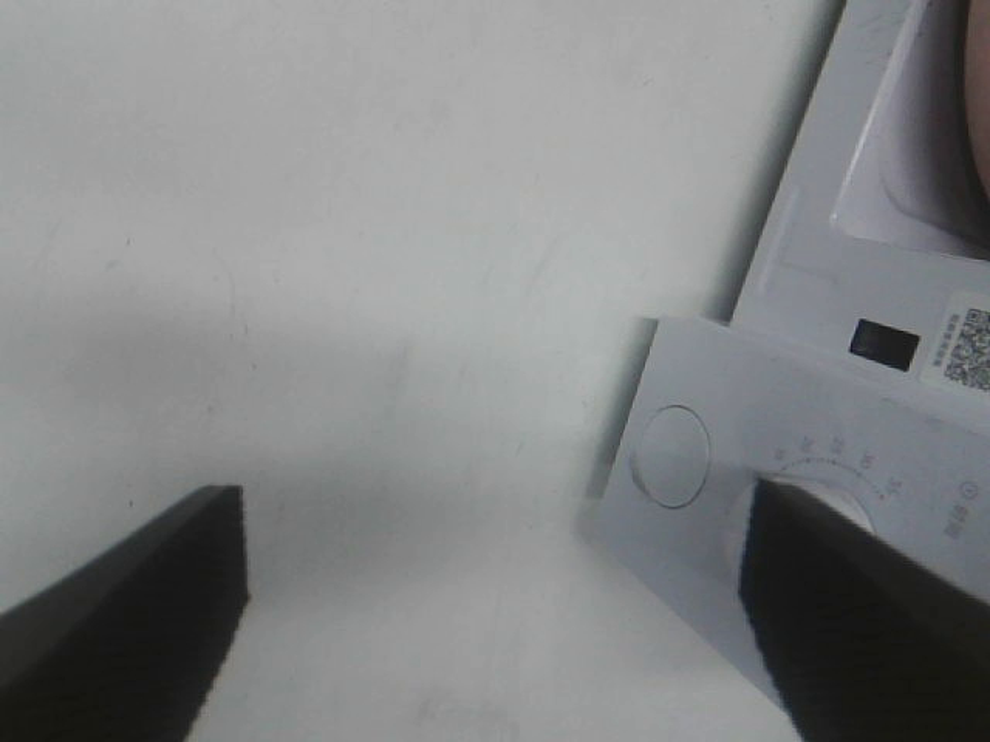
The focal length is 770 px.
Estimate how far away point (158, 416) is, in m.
0.238
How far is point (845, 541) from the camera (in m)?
0.097
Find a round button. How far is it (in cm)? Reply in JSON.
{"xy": [673, 455], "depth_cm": 27.8}
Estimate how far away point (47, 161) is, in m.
0.207
